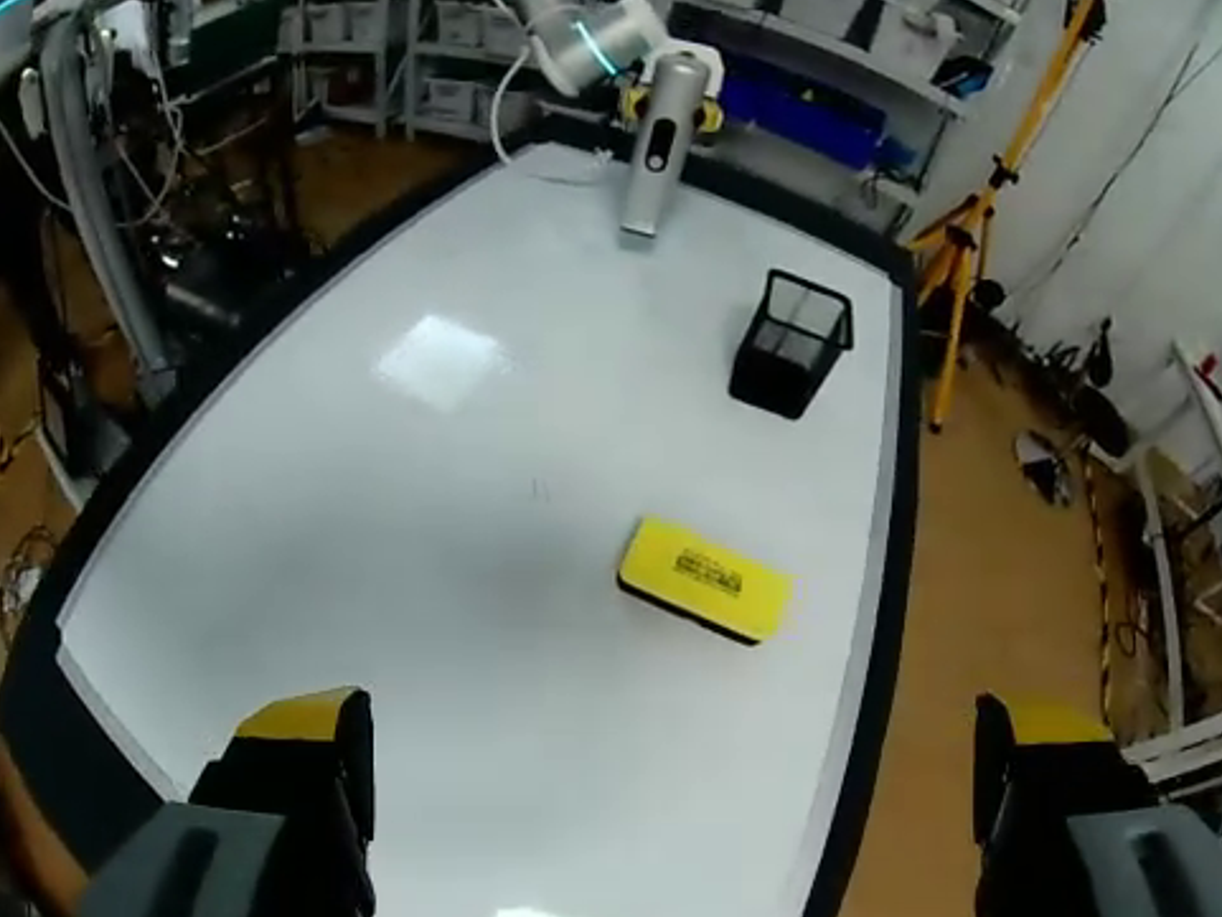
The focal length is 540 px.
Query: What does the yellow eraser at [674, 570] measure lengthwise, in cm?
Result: Approx. 11.0 centimeters.
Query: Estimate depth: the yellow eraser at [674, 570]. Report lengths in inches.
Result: Approx. 13.4 inches.
